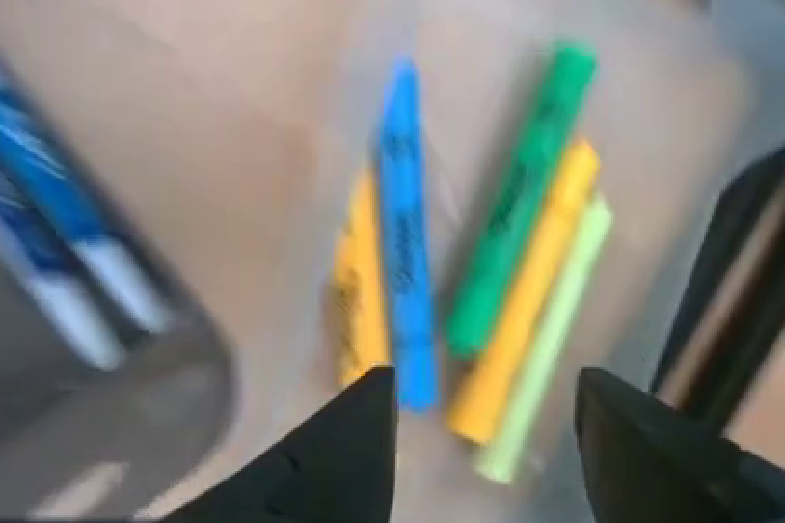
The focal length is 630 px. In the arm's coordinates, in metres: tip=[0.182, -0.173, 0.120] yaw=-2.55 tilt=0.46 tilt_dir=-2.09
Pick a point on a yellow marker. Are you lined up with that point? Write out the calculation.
Yellow marker: at (479, 400)
Going straight down, the gripper lands at: (311, 307)
Gap right in the image ≈ 0.060 m
Gap up in the image ≈ -0.037 m
Image right, in the arm's axes = (cos(yaw), sin(yaw)) = (cos(-2.55), sin(-2.55)) = (-0.830, -0.558)
Image up, in the arm's axes = (-sin(yaw), cos(yaw)) = (0.558, -0.830)
Move = gap right × image right + gap up × image up = 0.060 × (-0.830, -0.558) + (-0.037) × (0.558, -0.830) = (-0.070, -0.003) m
Target = tip + move = (0.182, -0.173) + (-0.070, -0.003) = (0.112, -0.176) m
Distance to move = √((-0.070)² + (-0.003)²) = 0.070 m
Lined up (within 0.02 m)? 0.070 ≥ 0.02, so no
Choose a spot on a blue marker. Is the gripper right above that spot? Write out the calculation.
Blue marker: at (402, 209)
Going straight down, the gripper lands at: (311, 307)
Gap right in the image ≈ 0.026 m
Gap up in the image ≈ 0.035 m
Image right, in the arm's axes = (cos(yaw), sin(yaw)) = (cos(-2.55), sin(-2.55)) = (-0.830, -0.558)
Image up, in the arm's axes = (-sin(yaw), cos(yaw)) = (0.558, -0.830)
Move = gap right × image right + gap up × image up = 0.026 × (-0.830, -0.558) + 0.035 × (0.558, -0.830) = (-0.002, -0.044) m
Target = tip + move = (0.182, -0.173) + (-0.002, -0.044) = (0.180, -0.217) m
Distance to move = √((-0.002)² + (-0.044)²) = 0.044 m
Lined up (within 0.02 m)? 0.044 ≥ 0.02, so no
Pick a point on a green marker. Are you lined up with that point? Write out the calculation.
Green marker: at (527, 178)
Going straight down, the gripper lands at: (311, 307)
Gap right in the image ≈ 0.078 m
Gap up in the image ≈ 0.045 m
Image right, in the arm's axes = (cos(yaw), sin(yaw)) = (cos(-2.55), sin(-2.55)) = (-0.830, -0.558)
Image up, in the arm's axes = (-sin(yaw), cos(yaw)) = (0.558, -0.830)
Move = gap right × image right + gap up × image up = 0.078 × (-0.830, -0.558) + 0.045 × (0.558, -0.830) = (-0.040, -0.081) m
Target = tip + move = (0.182, -0.173) + (-0.040, -0.081) = (0.142, -0.254) m
Distance to move = √((-0.040)² + (-0.081)²) = 0.090 m
Lined up (within 0.02 m)? 0.090 ≥ 0.02, so no
